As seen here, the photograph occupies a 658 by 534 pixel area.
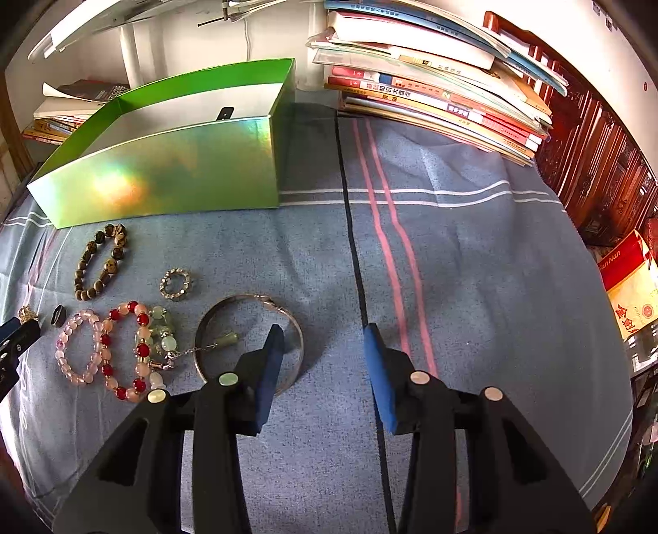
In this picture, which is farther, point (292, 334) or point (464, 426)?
point (292, 334)

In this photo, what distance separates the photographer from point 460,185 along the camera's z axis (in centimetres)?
20.3

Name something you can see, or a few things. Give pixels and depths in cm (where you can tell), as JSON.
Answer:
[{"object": "small crystal ring", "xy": [177, 284]}, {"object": "silver bangle", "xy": [251, 337]}, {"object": "white lamp post", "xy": [132, 54]}, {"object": "open green box", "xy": [165, 181], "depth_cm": 14.3}, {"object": "dark cable", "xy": [354, 255]}]

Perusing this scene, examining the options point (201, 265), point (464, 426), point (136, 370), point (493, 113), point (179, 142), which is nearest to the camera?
point (464, 426)

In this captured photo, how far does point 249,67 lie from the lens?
0.23 meters

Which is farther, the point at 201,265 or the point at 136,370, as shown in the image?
the point at 201,265

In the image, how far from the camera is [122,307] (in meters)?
0.12

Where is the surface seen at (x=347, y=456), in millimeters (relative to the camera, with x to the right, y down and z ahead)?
(10, 90, 95)

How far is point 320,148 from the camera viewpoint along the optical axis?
0.741ft

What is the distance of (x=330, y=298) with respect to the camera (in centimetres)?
14.1

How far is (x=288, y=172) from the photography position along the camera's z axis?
20.3cm

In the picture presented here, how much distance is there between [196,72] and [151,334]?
0.31 metres

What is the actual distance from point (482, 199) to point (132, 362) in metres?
0.29

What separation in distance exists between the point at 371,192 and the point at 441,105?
0.18 m

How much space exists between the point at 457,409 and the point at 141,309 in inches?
6.43

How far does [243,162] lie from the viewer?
13.9cm

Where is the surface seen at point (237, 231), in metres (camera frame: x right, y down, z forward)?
(-0.060, -0.025, 0.165)

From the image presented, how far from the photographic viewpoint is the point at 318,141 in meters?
0.23
